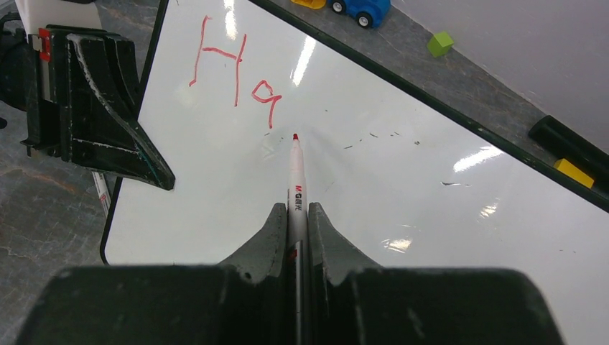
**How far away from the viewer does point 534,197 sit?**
About 17.8 centimetres

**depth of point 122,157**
About 25.0 centimetres

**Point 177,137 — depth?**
About 23.8 centimetres

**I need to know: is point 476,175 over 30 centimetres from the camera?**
No

